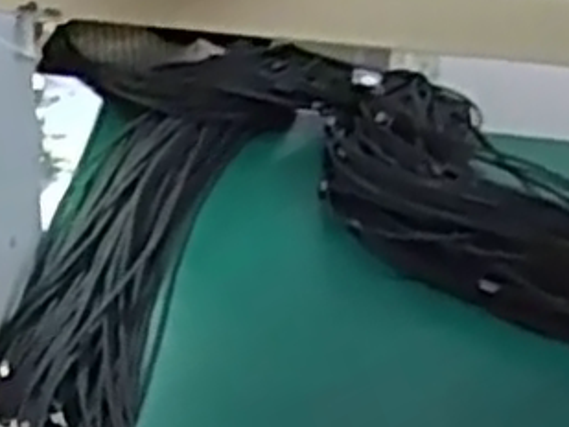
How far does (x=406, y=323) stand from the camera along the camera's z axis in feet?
3.322

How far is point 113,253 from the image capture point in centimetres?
98.0

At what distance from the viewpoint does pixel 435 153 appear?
3.577 ft

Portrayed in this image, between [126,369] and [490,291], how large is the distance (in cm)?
29.5

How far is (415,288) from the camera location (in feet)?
3.398

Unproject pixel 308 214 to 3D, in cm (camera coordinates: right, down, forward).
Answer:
(2.0, 0.1, 109.6)

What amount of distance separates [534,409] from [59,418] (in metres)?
0.357

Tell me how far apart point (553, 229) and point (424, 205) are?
0.103 metres

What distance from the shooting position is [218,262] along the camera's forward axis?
3.376 feet

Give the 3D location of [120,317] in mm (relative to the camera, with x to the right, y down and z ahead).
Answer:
(-126, 80, 934)

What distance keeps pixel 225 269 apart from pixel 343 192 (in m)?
0.128

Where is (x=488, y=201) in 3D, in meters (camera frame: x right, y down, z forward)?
(0.163, -0.010, 1.014)

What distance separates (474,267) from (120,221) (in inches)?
11.21

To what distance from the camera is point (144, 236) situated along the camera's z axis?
100.6 centimetres

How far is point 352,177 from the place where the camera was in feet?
3.498

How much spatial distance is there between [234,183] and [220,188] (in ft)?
0.062

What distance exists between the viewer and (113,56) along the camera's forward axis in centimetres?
126.4

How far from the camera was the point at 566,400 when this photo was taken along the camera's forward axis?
3.082 feet
